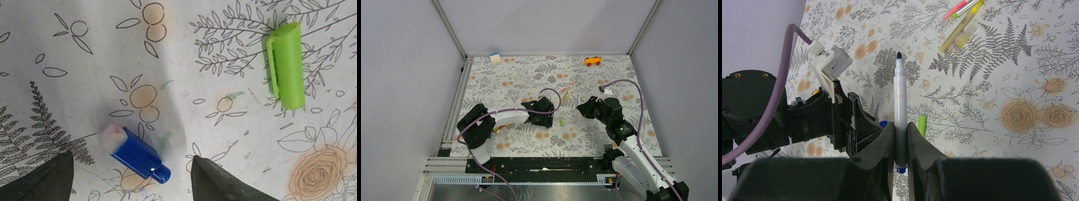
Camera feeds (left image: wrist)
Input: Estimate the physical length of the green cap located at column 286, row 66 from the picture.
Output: 0.041 metres
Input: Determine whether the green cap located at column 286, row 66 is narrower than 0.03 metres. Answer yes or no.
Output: yes
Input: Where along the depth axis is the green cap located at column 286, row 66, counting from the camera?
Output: 0.149 metres
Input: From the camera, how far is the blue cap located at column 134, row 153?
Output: 0.148 metres
